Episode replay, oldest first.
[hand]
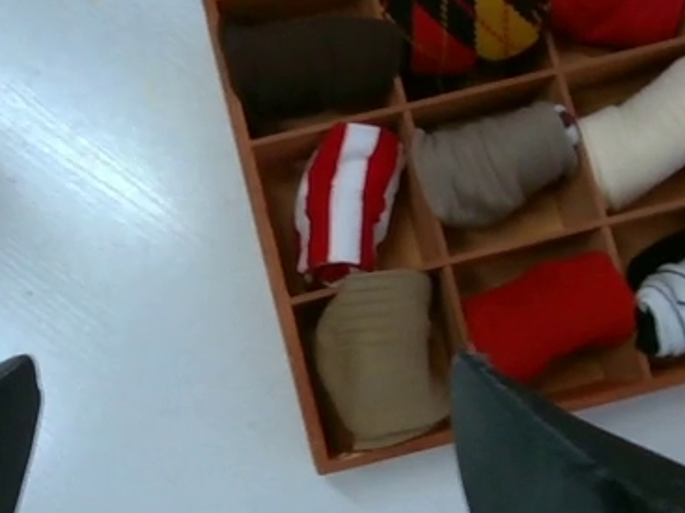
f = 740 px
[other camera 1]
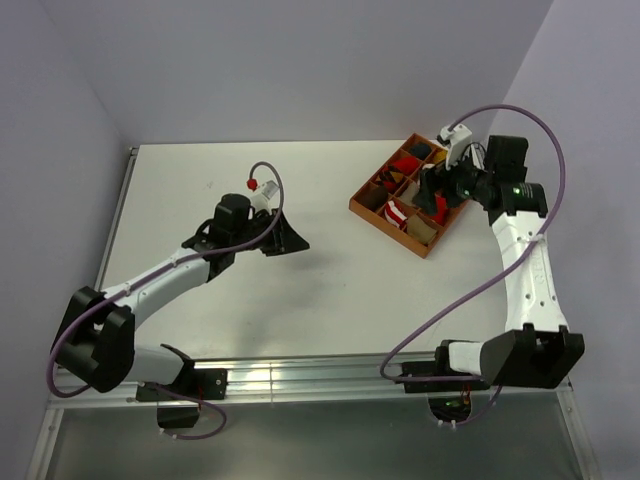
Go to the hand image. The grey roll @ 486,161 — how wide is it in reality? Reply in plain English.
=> Maybe 53 millimetres.
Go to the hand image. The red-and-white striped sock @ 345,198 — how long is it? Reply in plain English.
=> Probably 85 millimetres.
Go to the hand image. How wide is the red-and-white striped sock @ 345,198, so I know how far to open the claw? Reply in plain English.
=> Best guess: 51 millimetres.
